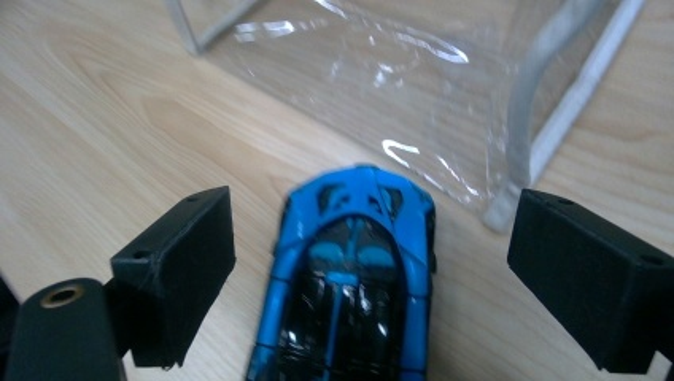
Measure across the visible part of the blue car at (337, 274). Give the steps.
Actual size ≈ 6.3 cm
Edges: (272, 269), (432, 283)
Size in the image = √((432 - 272)² + (283 - 269)²) = 161 px
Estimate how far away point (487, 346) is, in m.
0.14
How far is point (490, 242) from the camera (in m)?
0.16
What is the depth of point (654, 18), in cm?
21.3
